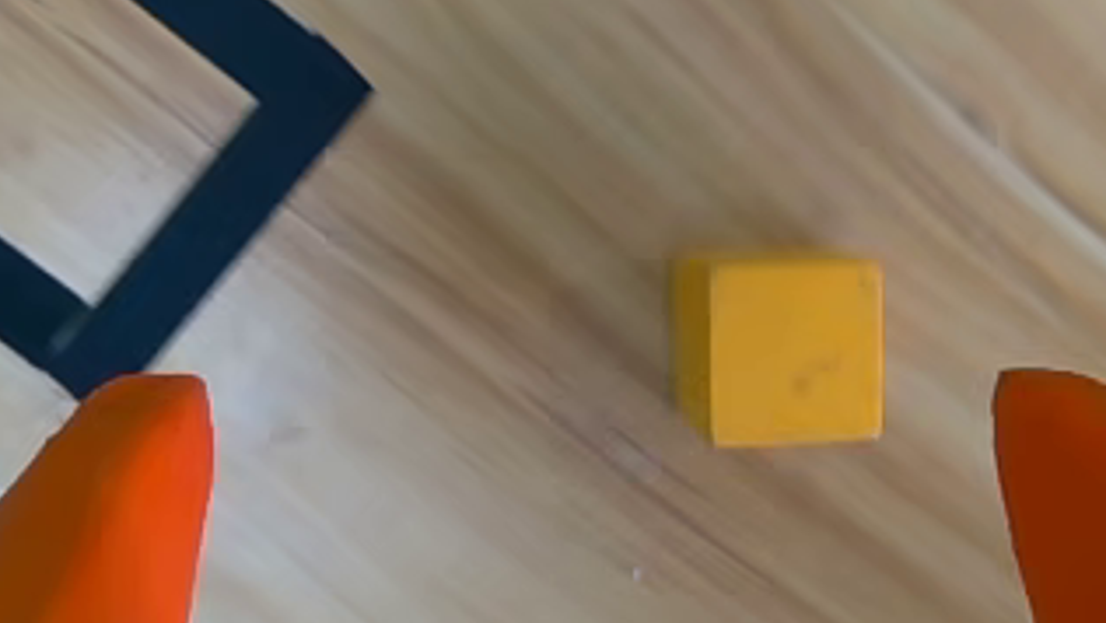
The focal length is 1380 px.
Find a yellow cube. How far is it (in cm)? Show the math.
Pixel: (778, 334)
Endpoints: (677, 350), (880, 350)
Apparent size = 880 − 677 = 203 px
True size ≈ 4.6 cm
Distance = focal length × true size ÷ apparent size = 1380 × 4.6 ÷ 203 = 31.3 cm
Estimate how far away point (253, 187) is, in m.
0.323
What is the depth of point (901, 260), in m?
0.345
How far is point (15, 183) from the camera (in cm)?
31.6
